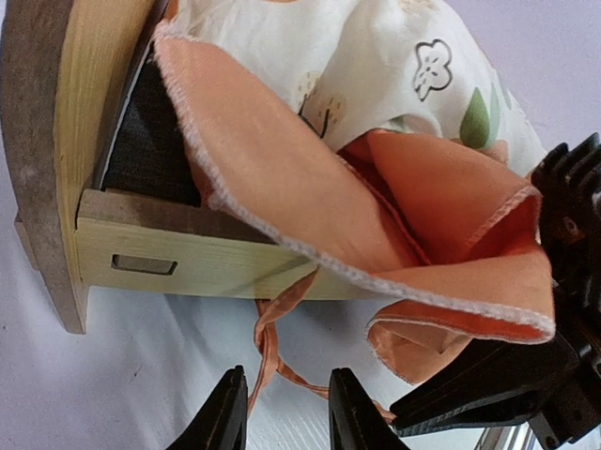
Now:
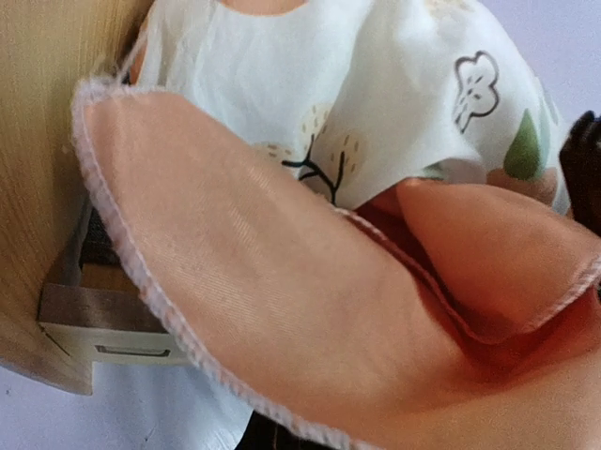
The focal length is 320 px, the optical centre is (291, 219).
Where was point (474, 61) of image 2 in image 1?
[431, 46]
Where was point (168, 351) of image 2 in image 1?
[174, 265]
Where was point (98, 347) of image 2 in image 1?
[114, 258]
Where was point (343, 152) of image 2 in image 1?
[328, 109]
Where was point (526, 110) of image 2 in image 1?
[476, 88]
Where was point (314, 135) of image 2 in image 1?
[306, 95]
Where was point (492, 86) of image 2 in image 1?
[446, 66]
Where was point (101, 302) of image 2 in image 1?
[132, 205]
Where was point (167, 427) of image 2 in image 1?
[155, 363]
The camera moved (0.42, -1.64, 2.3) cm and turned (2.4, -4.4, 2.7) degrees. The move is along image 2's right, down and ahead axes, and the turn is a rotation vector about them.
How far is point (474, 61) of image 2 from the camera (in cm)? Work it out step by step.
Same point in image 1: (431, 46)
Lens distortion: too large to triangulate
Depth by eye ≈ 6.0 cm
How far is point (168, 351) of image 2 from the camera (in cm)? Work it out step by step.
Same point in image 1: (174, 265)
Lens distortion: too large to triangulate
Depth by eye ≈ 7.8 cm
